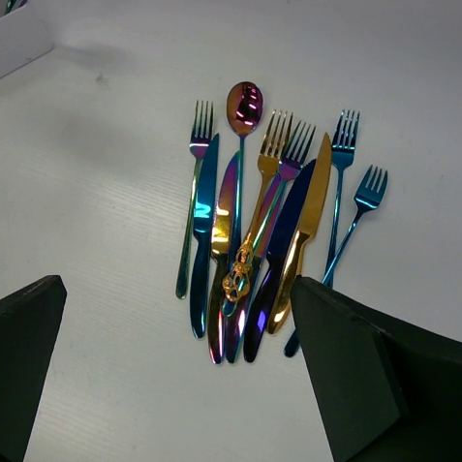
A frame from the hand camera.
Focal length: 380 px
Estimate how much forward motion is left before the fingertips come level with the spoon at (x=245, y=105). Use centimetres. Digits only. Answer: 27.9
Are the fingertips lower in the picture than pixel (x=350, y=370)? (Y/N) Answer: N
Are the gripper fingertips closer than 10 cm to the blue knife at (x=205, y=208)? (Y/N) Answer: N
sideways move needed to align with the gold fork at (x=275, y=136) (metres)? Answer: right: 0.105
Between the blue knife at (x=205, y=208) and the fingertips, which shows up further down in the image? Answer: the fingertips
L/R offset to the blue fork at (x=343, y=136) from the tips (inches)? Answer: right: 6.8
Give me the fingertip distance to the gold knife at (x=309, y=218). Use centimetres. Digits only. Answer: 26.5
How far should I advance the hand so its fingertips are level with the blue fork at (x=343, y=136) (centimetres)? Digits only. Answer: 25.4
